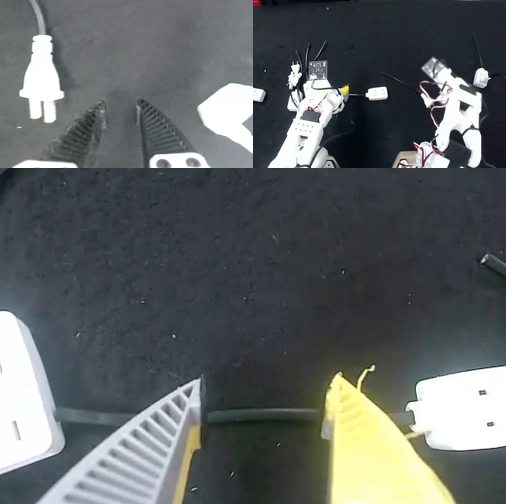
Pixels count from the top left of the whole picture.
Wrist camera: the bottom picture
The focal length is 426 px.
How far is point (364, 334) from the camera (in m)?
0.188
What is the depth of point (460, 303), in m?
0.200
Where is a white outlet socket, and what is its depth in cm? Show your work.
Location: (487, 406)
Opposite edges: (476, 369), (487, 448)
Span in the image = √((487 - 476)² + (448 - 369)²) = 80 px
Physical span ≈ 3.0 cm
Distance from the camera = focal length · physical span / span in the image = 426 · 3.0 / 80 = 16.0 cm
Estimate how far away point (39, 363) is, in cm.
15.3
